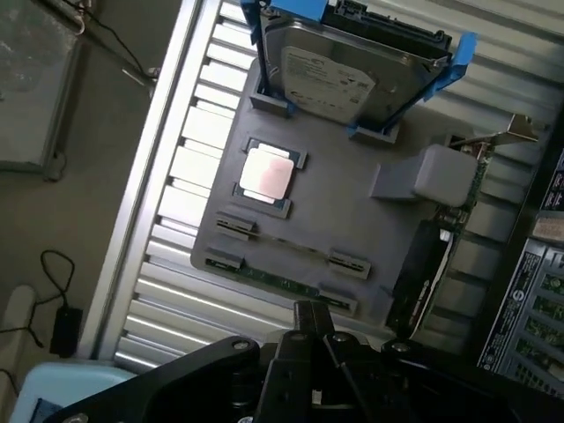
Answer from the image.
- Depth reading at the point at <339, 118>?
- About 30.1 cm.
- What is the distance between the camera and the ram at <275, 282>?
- About 33.1 cm.
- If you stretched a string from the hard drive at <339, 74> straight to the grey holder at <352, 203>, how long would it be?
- About 13.7 cm.
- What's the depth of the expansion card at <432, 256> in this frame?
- About 25.5 cm.
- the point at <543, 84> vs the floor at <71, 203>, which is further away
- The floor at <71, 203>.
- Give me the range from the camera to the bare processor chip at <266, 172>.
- About 31.1 cm.
